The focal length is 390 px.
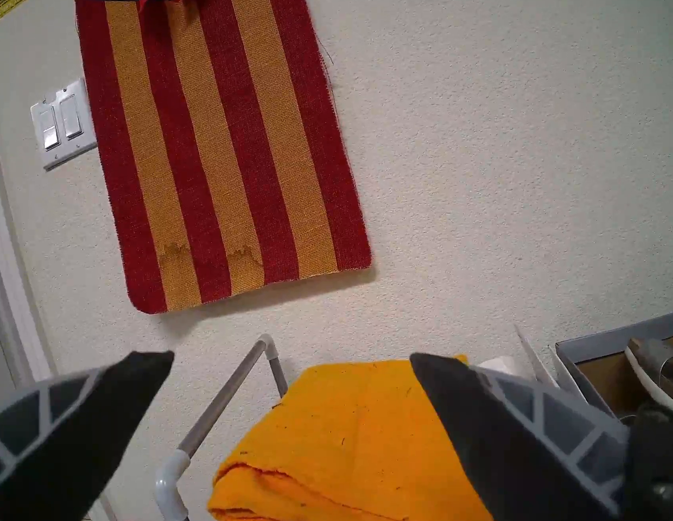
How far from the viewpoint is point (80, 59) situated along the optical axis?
50.8cm

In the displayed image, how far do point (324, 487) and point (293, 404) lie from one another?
11.1 cm

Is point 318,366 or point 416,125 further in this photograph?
point 416,125

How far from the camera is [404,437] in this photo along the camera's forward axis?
0.820ft

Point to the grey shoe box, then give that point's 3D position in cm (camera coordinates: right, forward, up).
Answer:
(611, 341), at (29.6, 40.1, -8.6)

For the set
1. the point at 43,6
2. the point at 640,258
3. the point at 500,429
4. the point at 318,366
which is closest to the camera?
the point at 500,429

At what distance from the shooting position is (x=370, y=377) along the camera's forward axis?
1.178ft

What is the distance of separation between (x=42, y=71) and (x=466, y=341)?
757mm

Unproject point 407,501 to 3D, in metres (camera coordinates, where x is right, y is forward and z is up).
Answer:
(0.039, 0.195, -0.126)

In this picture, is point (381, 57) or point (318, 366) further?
point (381, 57)

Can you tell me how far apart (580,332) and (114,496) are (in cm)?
76.4

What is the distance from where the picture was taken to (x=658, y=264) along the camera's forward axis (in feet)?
1.53

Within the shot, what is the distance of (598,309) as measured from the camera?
1.574ft

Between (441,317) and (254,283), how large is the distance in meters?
0.24

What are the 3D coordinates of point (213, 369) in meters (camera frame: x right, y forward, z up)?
(-0.175, 0.537, -0.159)

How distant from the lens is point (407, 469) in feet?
0.72

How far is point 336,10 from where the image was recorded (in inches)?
18.59

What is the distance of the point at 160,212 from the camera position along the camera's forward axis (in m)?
0.51
